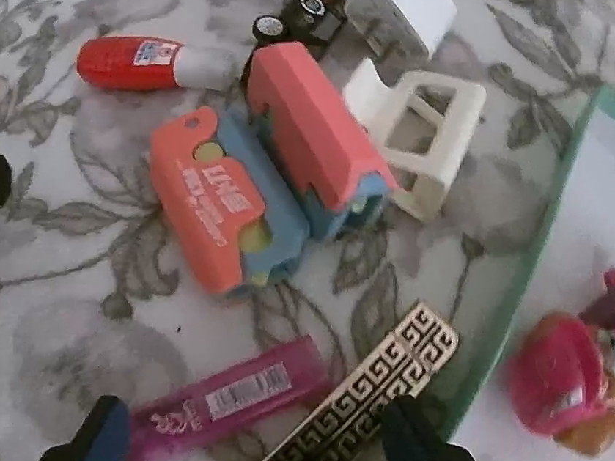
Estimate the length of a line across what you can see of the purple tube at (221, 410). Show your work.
True size ≈ 2.0 cm
Opposite edges: (209, 377), (231, 435)
Size in the image = √((231 - 209)² + (435 - 377)²) = 62 px
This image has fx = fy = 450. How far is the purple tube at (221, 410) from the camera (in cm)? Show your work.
Distance = focal length × true size / size in the image = 450 × 2.0 / 62 = 14.5 cm
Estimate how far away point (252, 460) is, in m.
0.139
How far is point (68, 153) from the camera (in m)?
0.185
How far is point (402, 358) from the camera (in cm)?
12.8
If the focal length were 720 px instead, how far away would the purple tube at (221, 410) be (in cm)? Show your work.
Distance = focal length × true size / size in the image = 720 × 2.0 / 62 = 23.2 cm
